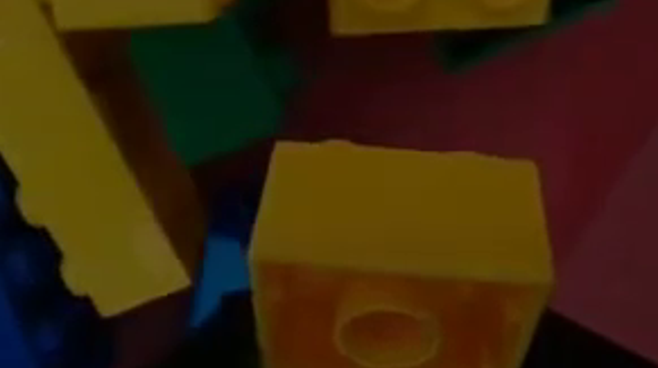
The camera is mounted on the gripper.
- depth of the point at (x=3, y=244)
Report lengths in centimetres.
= 13.3
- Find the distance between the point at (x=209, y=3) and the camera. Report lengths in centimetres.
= 9.0
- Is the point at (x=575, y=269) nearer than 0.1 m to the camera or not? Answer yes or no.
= No
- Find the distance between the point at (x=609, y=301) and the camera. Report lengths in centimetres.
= 17.6
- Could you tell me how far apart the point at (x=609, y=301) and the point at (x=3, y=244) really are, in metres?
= 0.135
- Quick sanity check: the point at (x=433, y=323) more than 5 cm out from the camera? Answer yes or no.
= Yes
